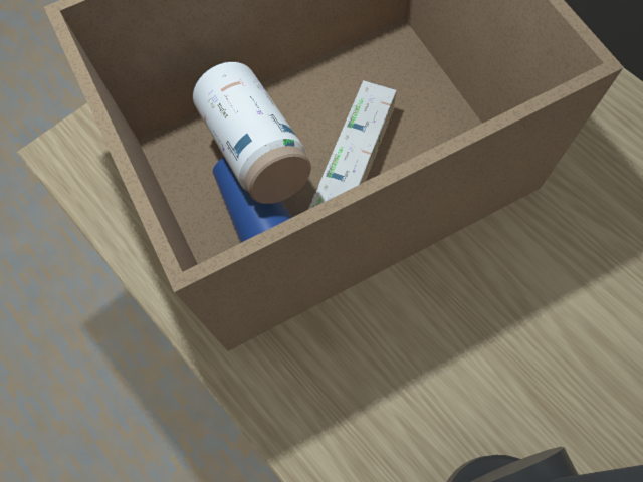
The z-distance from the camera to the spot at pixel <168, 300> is 65.8cm.
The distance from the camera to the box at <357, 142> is 67.5cm.
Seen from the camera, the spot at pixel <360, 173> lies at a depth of 66.0cm.
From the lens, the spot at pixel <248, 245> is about 44.2cm away.
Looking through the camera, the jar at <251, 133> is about 58.2cm away.
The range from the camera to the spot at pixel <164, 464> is 118.5cm.
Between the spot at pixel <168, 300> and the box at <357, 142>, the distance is 27.4cm.
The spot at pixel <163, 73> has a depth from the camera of 65.8cm.
